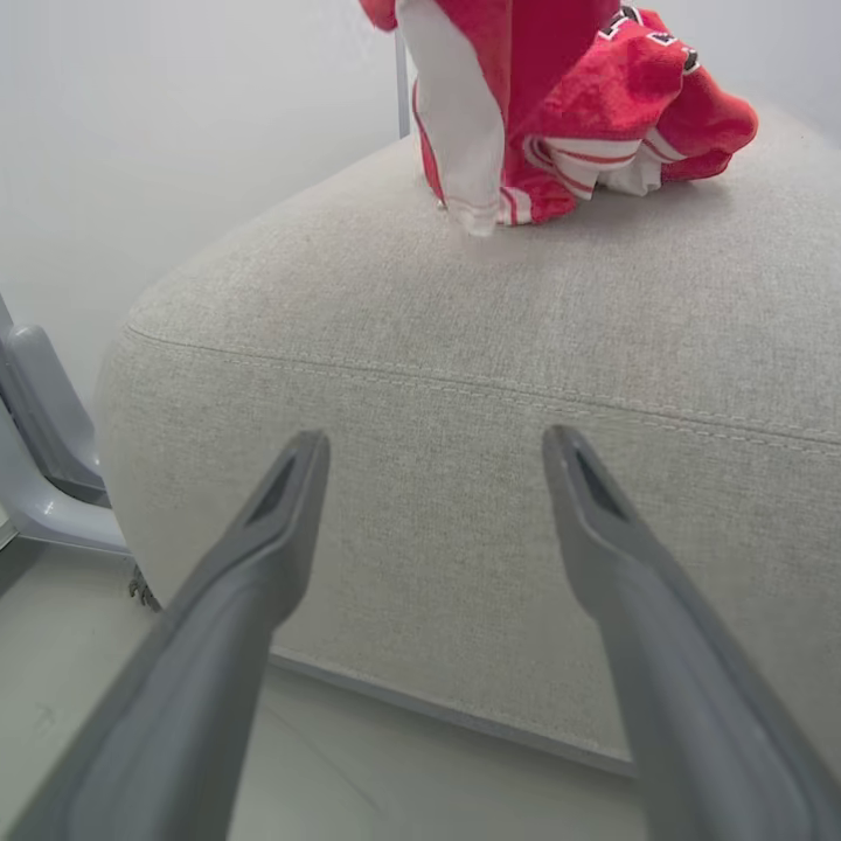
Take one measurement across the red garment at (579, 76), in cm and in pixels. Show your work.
Real span ~ 14.5 cm
Edge pixels: (418, 120), (688, 47)
Span in the image = sqrt((688 - 418)**2 + (120 - 47)**2) = 280 px
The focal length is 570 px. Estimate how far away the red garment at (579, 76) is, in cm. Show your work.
Distance from the camera = focal length * real span / span in the image = 570 * 14.5 / 280 = 29.5 cm
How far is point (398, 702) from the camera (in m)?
0.408
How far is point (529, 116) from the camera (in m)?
0.309
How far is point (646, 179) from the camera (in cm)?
36.8
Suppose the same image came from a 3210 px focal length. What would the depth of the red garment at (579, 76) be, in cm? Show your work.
Distance from the camera = focal length * real span / span in the image = 3210 * 14.5 / 280 = 166.2 cm
